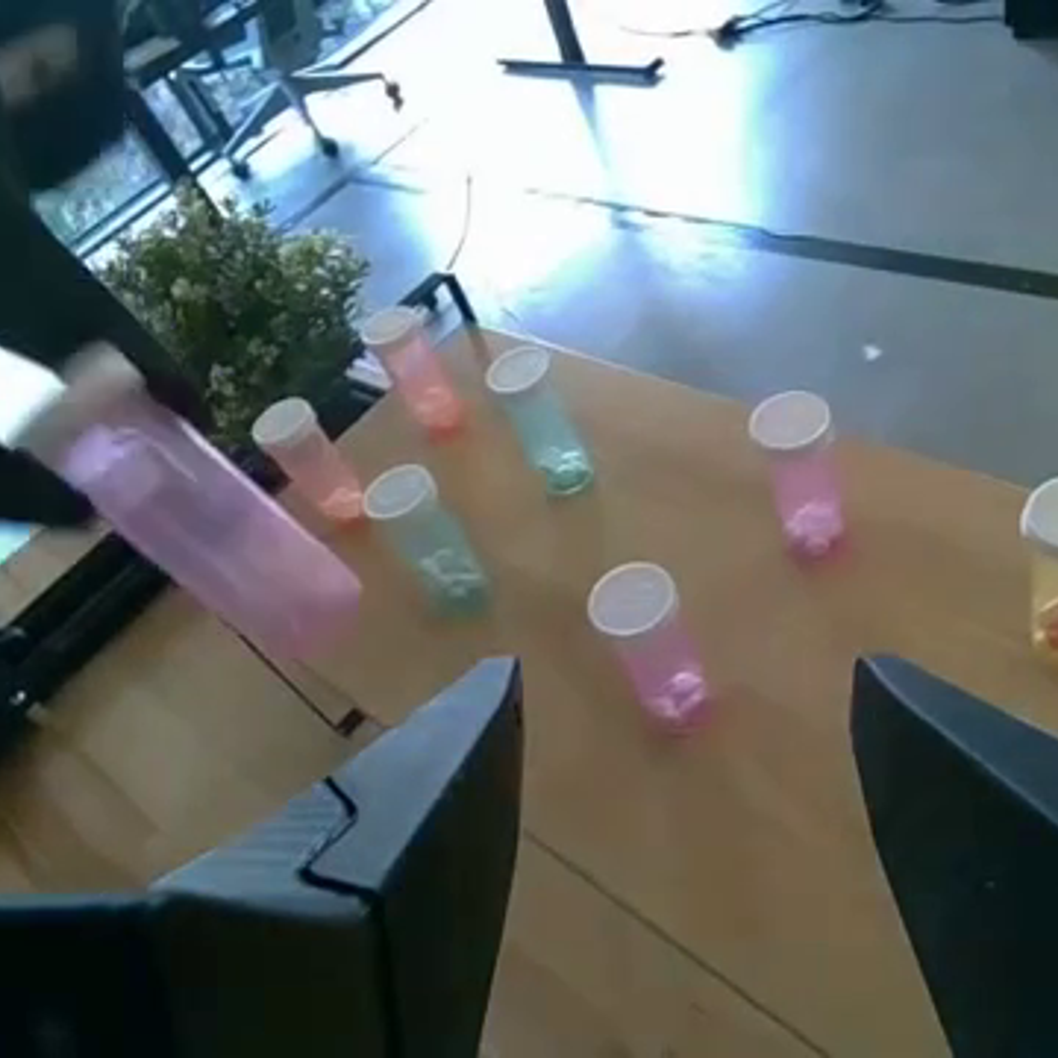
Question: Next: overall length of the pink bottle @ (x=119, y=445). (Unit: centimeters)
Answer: about 6.6 centimetres

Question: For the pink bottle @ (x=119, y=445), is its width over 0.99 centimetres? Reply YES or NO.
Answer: YES

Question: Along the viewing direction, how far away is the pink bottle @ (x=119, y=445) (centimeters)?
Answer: about 15.8 centimetres

